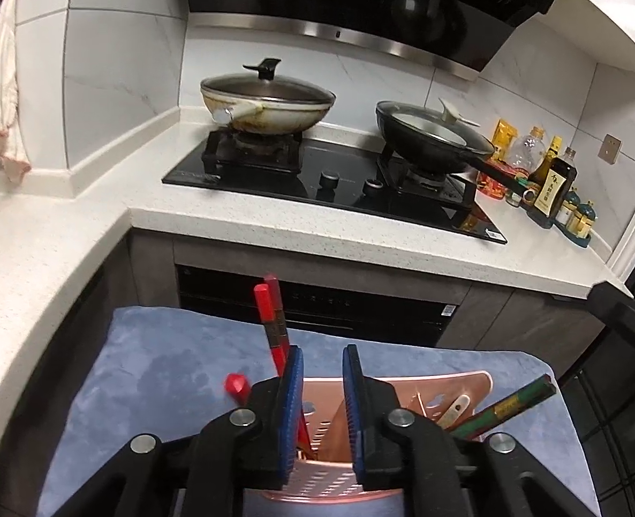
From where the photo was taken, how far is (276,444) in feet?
0.236

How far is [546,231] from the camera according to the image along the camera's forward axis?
0.837 m

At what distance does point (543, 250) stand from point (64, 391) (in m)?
1.045

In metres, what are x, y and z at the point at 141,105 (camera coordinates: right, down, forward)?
(-0.448, -0.390, 0.686)

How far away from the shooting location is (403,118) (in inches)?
30.95

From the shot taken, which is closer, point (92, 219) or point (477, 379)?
point (477, 379)

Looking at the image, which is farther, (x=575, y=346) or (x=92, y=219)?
(x=575, y=346)

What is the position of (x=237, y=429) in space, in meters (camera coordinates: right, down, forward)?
(-0.020, 0.042, 0.073)

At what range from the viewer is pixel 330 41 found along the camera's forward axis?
0.834 metres

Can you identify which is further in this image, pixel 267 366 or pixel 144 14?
pixel 144 14

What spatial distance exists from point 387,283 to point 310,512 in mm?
441

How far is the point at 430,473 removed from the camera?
2.22 inches

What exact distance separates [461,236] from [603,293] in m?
0.560

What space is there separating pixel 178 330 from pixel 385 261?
14.18 inches

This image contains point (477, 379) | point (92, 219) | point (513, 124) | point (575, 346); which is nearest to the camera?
point (477, 379)

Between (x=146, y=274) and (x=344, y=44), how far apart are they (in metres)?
0.830

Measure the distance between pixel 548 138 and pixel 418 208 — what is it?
783mm

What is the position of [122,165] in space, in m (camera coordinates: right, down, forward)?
(-0.436, -0.209, 0.625)

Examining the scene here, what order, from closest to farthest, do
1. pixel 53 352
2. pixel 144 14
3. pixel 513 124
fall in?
1. pixel 53 352
2. pixel 144 14
3. pixel 513 124

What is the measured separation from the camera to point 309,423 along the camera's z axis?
0.253 meters

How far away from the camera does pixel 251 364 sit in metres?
0.376

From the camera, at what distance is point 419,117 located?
79.8 centimetres

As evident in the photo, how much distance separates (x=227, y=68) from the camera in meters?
0.877
